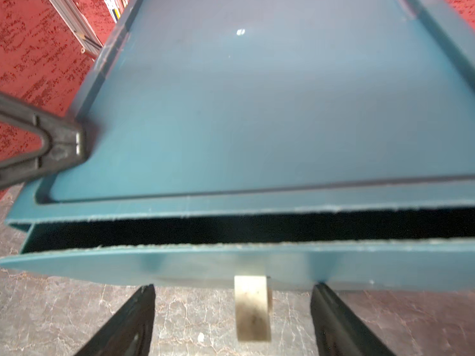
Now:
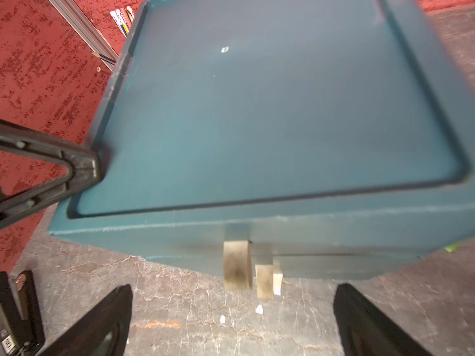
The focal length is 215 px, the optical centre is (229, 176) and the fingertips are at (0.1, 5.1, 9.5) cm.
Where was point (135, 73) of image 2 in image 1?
[132, 48]
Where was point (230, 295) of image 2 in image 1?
[211, 310]
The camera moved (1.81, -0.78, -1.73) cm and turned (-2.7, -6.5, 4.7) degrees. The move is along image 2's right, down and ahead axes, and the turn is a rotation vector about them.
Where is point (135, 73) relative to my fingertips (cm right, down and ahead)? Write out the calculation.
Match in image 1: (132, 48)
Lens distortion: small
With the camera's turn undone = (132, 48) rotated by (2.7, 6.5, -4.7) degrees = (148, 48)
Parallax in y = 48 - 73 = -25 px
Pixels from centre = 48 - 176 = -128 px
Depth = (focal length · move down - pixels from centre · move ahead) / parallax = (215 · (-0.78) - (-128) · (-1.73)) / (-25) = (-167.7 - 221.44) / (-25) = -389.14 / (-25) = 15.6 cm
Right of the camera ≈ -6.8 cm
Down from the camera ≈ -7.0 cm
From the fingertips = (right, down, depth) - fingertips = (-6.8, -7.0, 15.6) - (0.1, 5.1, 9.5) = (-6.9, -12.1, 6.1) cm
Between the fingers? no
